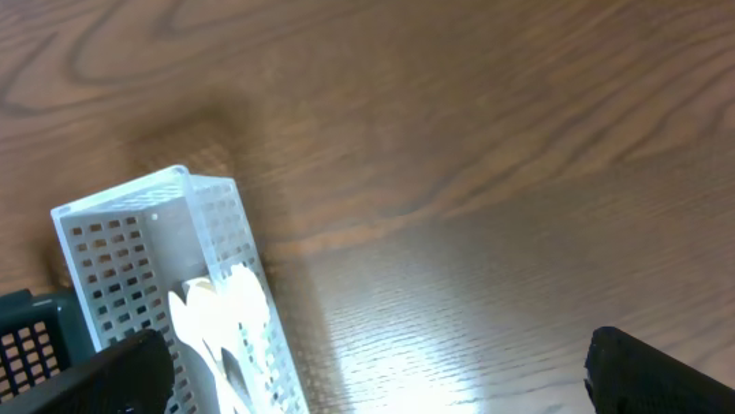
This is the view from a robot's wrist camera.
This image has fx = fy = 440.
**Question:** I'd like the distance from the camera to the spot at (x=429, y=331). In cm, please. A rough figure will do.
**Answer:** I'd estimate 39 centimeters.

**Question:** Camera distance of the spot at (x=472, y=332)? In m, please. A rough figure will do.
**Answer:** Around 0.38 meters.

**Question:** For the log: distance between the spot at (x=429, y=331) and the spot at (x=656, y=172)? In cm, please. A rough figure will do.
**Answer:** Around 22 centimeters.

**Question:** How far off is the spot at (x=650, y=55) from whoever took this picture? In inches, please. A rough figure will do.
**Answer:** The depth is 13 inches.

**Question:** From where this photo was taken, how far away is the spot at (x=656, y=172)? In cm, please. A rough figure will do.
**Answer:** It's about 34 centimeters away.

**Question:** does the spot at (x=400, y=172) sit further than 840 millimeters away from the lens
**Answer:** No.

